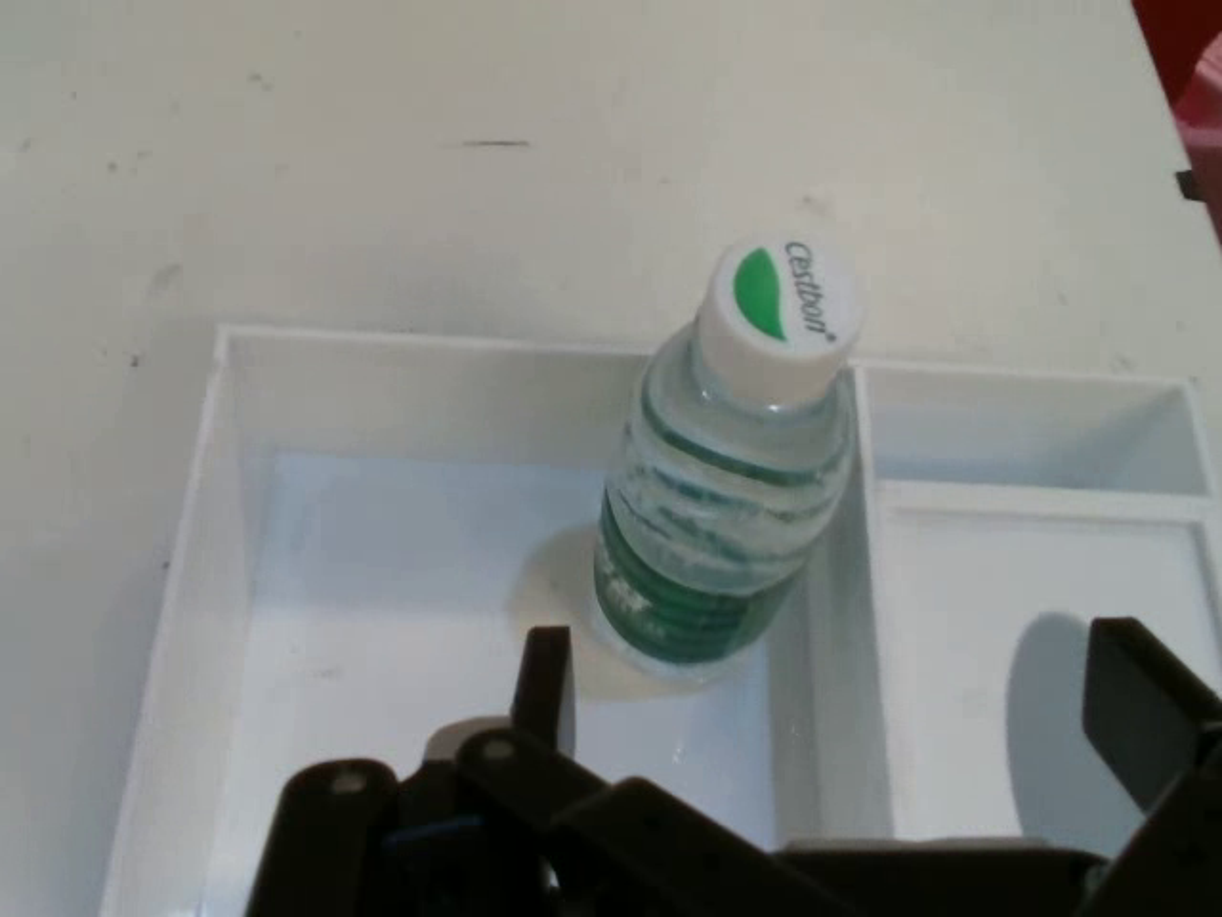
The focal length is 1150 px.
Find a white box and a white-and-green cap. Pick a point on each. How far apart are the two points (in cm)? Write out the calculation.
White box: pixel (392, 507), depth ≈ 40.2 cm
White-and-green cap: pixel (778, 323), depth ≈ 25.0 cm
Gap in the image plane ≈ 12.2 cm
Depth gap = 40.2 - 25.0 = 15.2 cm
Straight-line distance = √(gap in the image plane² + depth gap²) = √(12.2² + 15.2²) = 19.5 cm
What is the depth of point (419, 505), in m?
0.403
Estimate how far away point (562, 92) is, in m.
0.505
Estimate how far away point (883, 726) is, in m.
0.306
